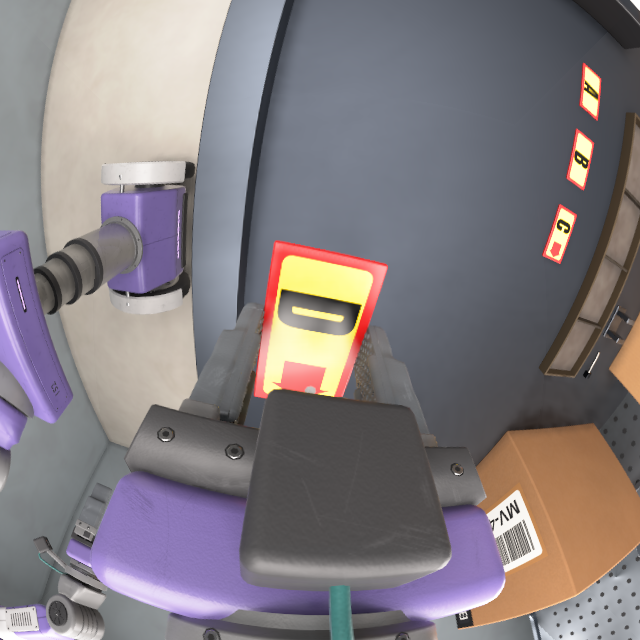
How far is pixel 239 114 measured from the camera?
268 mm

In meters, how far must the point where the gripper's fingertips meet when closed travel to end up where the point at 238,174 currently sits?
0.252

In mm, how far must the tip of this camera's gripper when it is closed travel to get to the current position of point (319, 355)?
12

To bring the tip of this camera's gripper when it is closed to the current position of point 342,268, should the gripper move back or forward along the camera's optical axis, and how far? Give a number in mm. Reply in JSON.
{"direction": "back", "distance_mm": 24}

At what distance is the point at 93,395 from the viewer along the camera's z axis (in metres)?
1.657

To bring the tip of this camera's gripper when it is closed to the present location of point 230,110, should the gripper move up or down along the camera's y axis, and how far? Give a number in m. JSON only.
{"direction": "up", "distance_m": 0.254}

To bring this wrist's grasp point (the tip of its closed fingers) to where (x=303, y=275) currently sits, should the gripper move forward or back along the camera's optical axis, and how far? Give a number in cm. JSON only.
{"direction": "back", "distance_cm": 2.2}

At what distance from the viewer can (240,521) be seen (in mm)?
47

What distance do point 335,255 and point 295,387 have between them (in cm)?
8.5

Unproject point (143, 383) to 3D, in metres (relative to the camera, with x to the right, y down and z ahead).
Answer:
(-1.115, 0.401, 1.561)

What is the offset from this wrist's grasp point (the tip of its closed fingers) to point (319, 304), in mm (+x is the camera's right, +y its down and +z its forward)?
(4, -17, -14)

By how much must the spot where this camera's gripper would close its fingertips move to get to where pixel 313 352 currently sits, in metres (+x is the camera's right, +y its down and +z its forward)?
(0.001, 0.009, 0.001)

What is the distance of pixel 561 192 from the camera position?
337 mm

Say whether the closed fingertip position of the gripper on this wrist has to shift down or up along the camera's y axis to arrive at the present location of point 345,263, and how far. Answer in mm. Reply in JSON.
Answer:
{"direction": "up", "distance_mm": 35}

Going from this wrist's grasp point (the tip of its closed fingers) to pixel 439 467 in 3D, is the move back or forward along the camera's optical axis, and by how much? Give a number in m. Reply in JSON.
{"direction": "back", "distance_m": 0.089}

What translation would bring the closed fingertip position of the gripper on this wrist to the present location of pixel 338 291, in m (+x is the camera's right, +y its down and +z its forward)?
(0.014, -0.023, -0.018)

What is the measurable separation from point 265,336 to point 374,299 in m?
0.061

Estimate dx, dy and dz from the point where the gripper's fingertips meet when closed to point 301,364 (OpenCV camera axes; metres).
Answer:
(-0.006, 0.016, 0.005)

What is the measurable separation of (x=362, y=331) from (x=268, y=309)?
0.050 metres

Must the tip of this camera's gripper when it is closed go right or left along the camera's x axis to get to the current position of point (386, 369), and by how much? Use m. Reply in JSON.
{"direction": "right", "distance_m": 0.033}
